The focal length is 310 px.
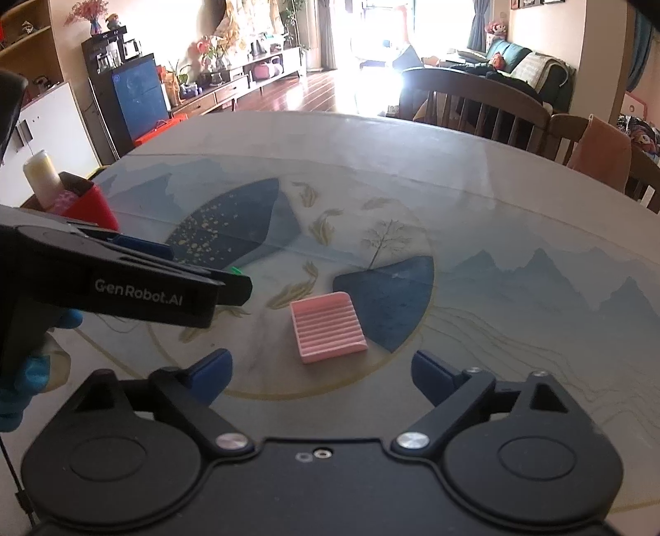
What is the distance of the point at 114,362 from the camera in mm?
187

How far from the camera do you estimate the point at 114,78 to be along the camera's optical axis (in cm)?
133.5

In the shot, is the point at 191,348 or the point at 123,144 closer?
the point at 191,348

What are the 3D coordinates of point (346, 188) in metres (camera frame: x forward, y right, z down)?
(0.306, 0.022, -0.096)

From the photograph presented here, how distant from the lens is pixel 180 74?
7.041ft

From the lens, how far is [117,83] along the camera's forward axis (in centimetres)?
138.5

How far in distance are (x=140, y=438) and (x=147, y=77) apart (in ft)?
8.207

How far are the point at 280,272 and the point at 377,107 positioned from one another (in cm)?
295.9

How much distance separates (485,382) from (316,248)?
0.619ft

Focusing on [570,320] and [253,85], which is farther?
[253,85]

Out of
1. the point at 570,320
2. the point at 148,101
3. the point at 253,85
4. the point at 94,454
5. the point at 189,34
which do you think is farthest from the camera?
the point at 253,85

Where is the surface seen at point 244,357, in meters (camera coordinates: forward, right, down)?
(0.190, -0.052, 0.049)

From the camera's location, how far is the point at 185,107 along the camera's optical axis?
6.916 feet

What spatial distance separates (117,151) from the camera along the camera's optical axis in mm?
1758

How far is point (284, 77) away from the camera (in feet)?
11.620

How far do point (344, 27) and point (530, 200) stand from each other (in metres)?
4.811

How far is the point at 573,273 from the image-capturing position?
0.217m

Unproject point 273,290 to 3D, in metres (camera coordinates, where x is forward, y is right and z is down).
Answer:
(0.225, -0.037, 0.006)

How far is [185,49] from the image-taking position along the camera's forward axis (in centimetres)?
209.5

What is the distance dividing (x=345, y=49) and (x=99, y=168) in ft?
12.900

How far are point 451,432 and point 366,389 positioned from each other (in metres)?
0.116

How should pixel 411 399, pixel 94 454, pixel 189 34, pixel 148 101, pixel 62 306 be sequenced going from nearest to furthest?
1. pixel 94 454
2. pixel 62 306
3. pixel 411 399
4. pixel 148 101
5. pixel 189 34

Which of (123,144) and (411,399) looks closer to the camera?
(411,399)
